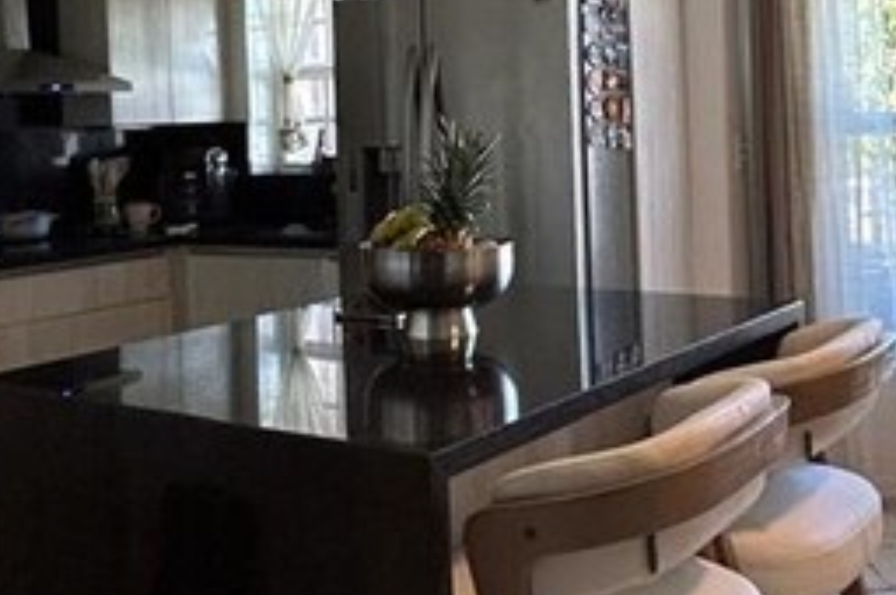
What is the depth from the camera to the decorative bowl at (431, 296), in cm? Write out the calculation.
Edge pixels: (368, 278), (513, 278)
Physical size parallel to the image plane: about 25.8 cm
Size in pixels = 513 - 368 = 145 px
Focal length: about 1230 px
Depth = focal length * physical size / size in pixels = 1230 * 25.8 / 145 = 218.9 cm
